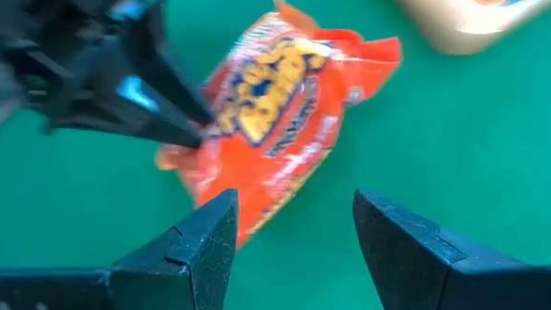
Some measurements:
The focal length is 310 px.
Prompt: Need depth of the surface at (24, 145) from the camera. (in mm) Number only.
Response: 283

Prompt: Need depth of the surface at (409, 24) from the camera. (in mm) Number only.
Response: 209

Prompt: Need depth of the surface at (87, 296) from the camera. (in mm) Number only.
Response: 35

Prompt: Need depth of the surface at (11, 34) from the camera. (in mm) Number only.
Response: 128

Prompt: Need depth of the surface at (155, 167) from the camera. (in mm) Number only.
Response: 244

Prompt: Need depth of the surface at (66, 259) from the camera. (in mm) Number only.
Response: 254

